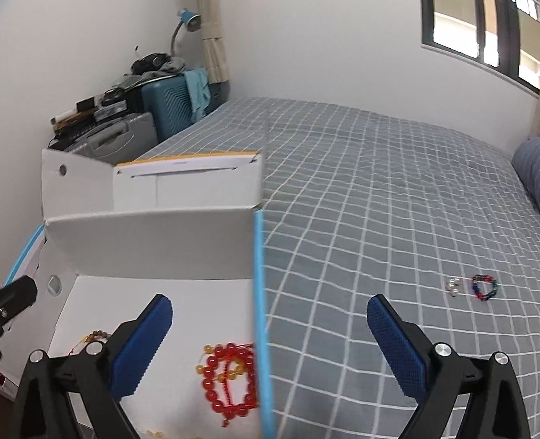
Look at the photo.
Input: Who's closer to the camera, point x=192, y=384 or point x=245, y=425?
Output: point x=245, y=425
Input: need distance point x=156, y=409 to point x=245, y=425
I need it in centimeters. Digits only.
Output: 9.8
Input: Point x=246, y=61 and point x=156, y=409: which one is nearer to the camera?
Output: point x=156, y=409
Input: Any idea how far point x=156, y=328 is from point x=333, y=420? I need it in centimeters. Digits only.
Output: 21.1
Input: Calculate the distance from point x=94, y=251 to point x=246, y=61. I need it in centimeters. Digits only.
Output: 118.1
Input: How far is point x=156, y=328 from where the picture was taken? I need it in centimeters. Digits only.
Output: 8.6
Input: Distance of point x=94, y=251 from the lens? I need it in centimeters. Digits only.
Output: 28.7
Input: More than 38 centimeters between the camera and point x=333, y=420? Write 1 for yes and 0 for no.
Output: 0
